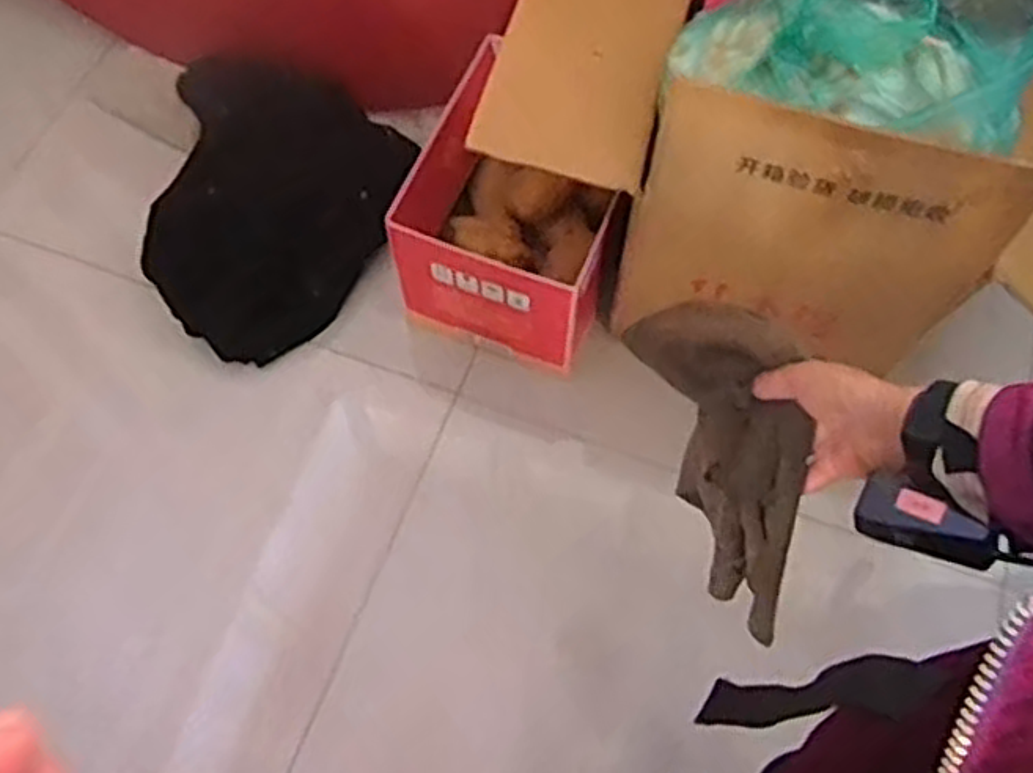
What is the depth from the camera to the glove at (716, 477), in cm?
65.3
